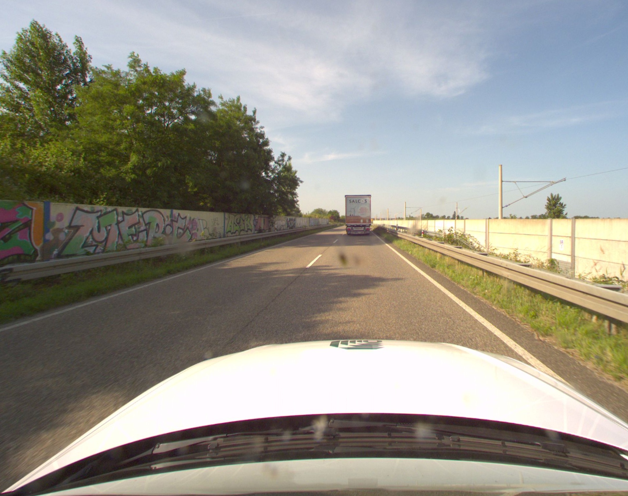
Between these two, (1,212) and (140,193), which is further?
(140,193)

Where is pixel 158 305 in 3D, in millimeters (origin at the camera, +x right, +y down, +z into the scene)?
(-2756, 1003, 6281)

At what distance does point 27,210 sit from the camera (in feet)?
31.0

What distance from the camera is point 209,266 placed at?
37.9 feet

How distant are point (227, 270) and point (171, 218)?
7109 millimetres

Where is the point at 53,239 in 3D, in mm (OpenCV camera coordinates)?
(-7468, -297, 10292)

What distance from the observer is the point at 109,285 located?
8011mm

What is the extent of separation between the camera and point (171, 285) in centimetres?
826

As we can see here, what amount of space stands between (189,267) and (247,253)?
15.3 feet

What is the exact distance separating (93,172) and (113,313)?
1362 cm

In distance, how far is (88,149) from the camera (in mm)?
18626

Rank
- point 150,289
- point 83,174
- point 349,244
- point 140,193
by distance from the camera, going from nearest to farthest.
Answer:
point 150,289, point 83,174, point 140,193, point 349,244

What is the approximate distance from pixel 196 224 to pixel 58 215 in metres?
8.02

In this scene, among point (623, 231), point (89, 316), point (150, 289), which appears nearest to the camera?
point (89, 316)

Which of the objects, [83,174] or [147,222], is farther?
[83,174]

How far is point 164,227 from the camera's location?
50.8 ft

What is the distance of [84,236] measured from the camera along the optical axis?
11346mm

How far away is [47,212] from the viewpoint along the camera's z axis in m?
10.0

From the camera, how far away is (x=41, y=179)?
44.8ft

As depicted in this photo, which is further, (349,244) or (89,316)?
(349,244)

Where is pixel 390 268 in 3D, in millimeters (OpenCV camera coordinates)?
(2434, 624, 9854)

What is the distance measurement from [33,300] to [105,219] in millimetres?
6532

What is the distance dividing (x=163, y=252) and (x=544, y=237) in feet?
66.0
